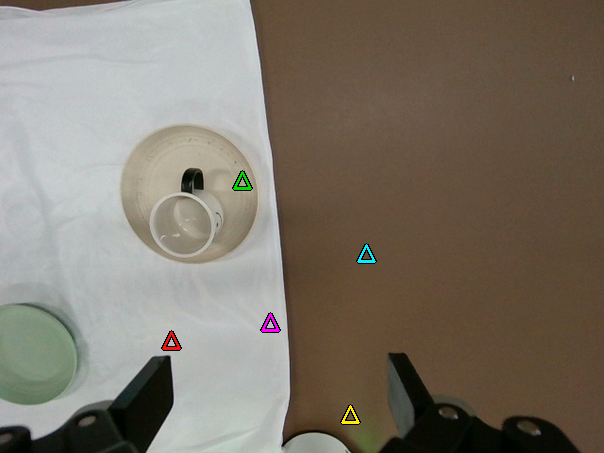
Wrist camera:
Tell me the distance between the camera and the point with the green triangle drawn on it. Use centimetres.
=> 59.1
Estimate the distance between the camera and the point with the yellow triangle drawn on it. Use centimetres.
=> 67.9
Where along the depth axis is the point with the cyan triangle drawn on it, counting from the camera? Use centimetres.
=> 61.7
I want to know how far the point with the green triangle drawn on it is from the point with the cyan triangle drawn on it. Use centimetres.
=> 23.9
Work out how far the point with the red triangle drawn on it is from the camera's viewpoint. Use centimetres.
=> 65.5
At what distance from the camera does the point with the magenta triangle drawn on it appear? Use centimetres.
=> 64.5
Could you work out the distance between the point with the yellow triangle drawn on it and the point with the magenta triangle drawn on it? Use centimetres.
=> 23.7
